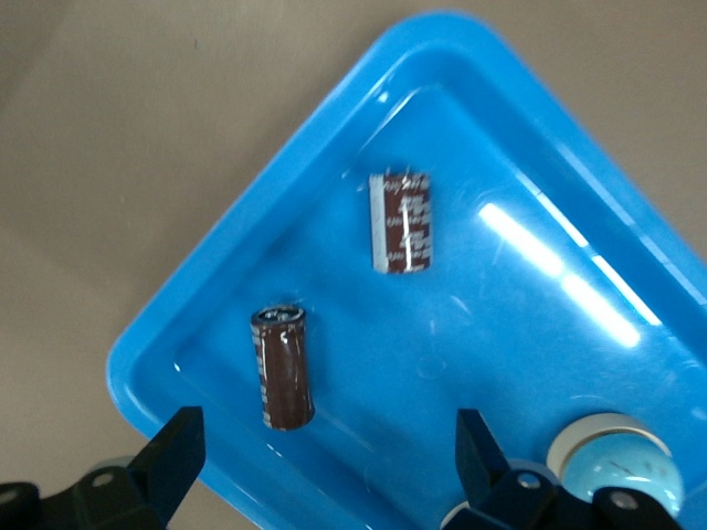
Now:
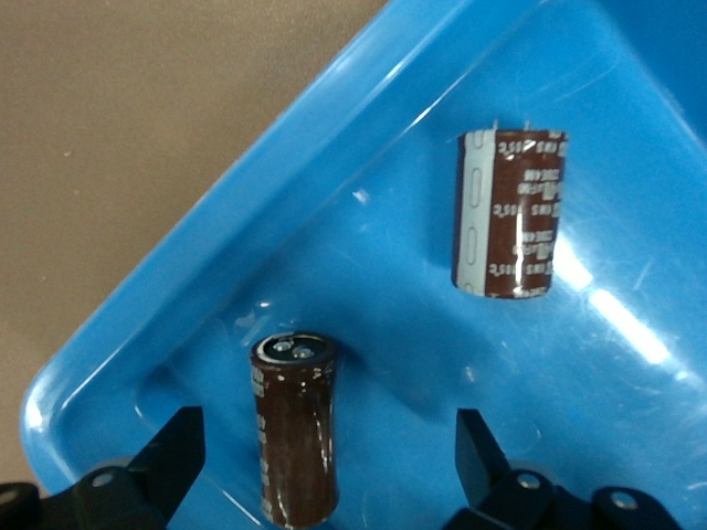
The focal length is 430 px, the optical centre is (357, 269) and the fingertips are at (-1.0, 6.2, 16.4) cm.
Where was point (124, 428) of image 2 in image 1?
[169, 378]
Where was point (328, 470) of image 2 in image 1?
[304, 390]
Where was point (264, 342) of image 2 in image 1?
[259, 314]
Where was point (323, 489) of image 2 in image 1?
[301, 403]
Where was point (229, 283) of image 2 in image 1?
[234, 276]
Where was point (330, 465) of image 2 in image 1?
[305, 388]
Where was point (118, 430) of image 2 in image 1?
[166, 379]
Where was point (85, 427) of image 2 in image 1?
[145, 377]
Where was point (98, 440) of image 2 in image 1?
[154, 385]
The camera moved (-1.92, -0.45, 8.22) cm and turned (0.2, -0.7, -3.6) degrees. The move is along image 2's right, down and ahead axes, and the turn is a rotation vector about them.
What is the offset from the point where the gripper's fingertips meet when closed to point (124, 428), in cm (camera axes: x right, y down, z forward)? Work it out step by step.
In image 1: (169, 378)
Lens distortion: small
With the camera's turn undone = (169, 378) rotated by (-0.2, 0.7, 3.6) degrees = (169, 367)
Parallax in y = 367 - 428 = -61 px
Pixels from centre = 367 - 269 = 98 px
Depth = (focal length * move down - pixels from centre * move ahead) / parallax = (430 * (-0.45) - 98 * 8.22) / (-61) = (-193.5 - 805.56) / (-61) = -999.06 / (-61) = 16.4 cm
Right of the camera: about -9.0 cm
Down from the camera: about 6.2 cm
Offset = (right, down, depth) - fingertips = (-9.0, 6.2, 16.4) - (-1.0, 6.2, 16.4) = (-8.0, 0.0, 0.0) cm
If I closed now, would that point be between the fingertips? no
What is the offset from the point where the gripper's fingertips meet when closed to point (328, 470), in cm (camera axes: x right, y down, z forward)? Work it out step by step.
In image 1: (304, 390)
Lens distortion: small
With the camera's turn undone = (304, 390) rotated by (-0.2, 0.7, 3.6) degrees = (302, 388)
Parallax in y = 388 - 470 = -82 px
Pixels from centre = 388 - 269 = 119 px
Depth = (focal length * move down - pixels from centre * move ahead) / parallax = (430 * (-0.45) - 119 * 8.22) / (-82) = (-193.5 - 978.18) / (-82) = -1171.68 / (-82) = 14.3 cm
Right of the camera = (x - centre x) * depth / focal length = (328 - 357) * 14.3 / 430 = -1.0 cm
Down from the camera = (y - centre y) * depth / focal length = (470 - 269) * 14.3 / 430 = 6.7 cm
Offset = (right, down, depth) - fingertips = (-1.0, 6.7, 14.3) - (-1.0, 6.2, 16.4) = (0.0, 0.5, -2.1) cm
If I closed now, would that point be between the fingertips? yes
